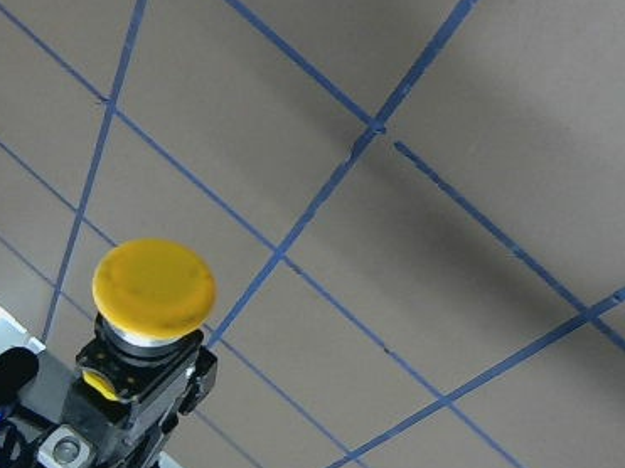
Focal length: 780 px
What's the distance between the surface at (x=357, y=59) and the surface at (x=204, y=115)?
203 millimetres.

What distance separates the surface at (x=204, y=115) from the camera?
764 millimetres.

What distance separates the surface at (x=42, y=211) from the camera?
1074 millimetres.

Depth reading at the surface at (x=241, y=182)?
798 millimetres.

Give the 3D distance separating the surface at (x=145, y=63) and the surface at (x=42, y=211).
392 millimetres.

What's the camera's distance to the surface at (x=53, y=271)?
1174 millimetres.

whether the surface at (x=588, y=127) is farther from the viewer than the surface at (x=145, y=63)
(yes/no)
No.

